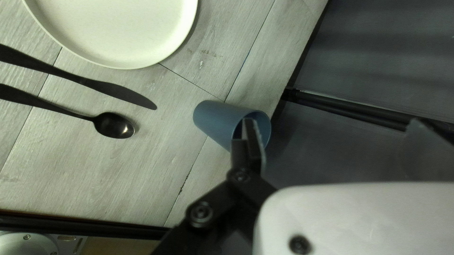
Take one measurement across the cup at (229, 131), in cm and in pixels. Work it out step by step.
Physical span ≈ 7.8 cm
Opposite edges: (225, 149), (236, 106)
Span in pixels = sqrt((236 - 225)^2 + (149 - 106)^2) = 44 px
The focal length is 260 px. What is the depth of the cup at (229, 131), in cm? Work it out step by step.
Depth = focal length * physical span / span in pixels = 260 * 7.8 / 44 = 46.1 cm
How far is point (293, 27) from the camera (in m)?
0.63
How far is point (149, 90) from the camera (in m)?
0.46
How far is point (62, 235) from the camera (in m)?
0.44
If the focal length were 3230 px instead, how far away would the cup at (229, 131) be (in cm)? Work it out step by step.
Depth = focal length * physical span / span in pixels = 3230 * 7.8 / 44 = 572.6 cm
